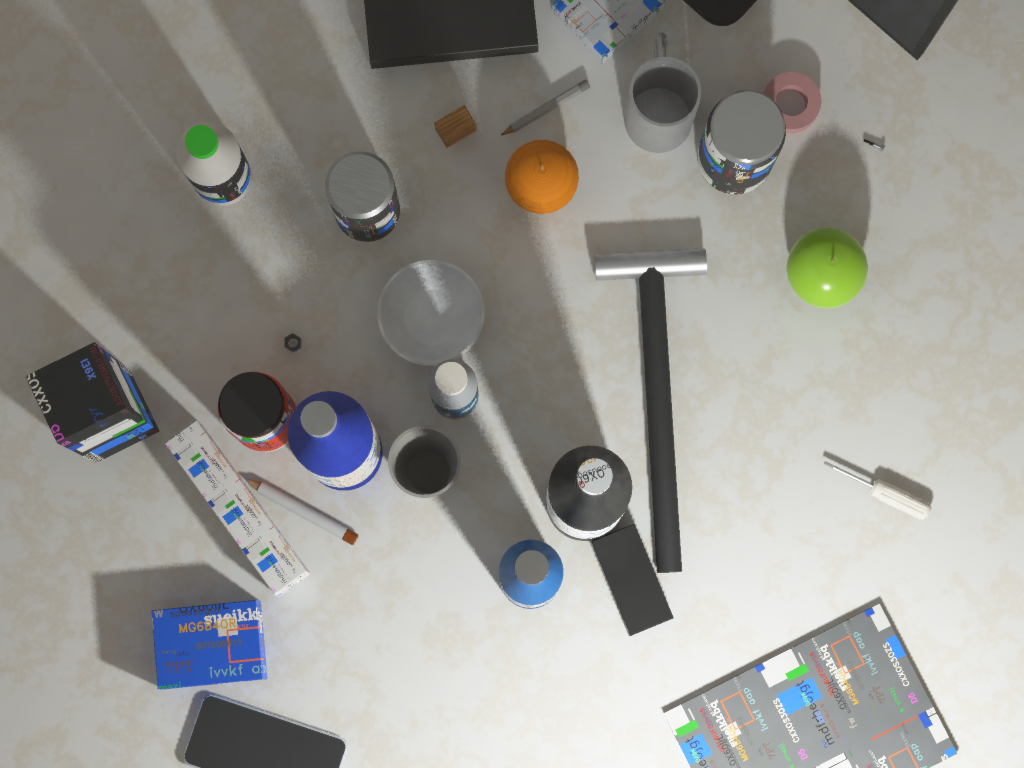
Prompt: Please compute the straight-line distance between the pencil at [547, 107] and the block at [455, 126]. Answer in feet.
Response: 0.3 ft

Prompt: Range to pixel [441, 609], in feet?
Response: 7.3 ft

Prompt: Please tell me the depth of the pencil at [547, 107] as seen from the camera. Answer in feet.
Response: 7.5 ft

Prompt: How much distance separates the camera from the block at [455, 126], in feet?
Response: 7.4 ft

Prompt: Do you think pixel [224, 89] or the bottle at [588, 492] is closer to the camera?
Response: The bottle at [588, 492]

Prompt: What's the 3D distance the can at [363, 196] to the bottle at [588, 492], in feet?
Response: 1.3 ft

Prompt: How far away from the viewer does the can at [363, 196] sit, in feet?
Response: 7.0 ft

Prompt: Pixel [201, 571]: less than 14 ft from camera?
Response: Yes

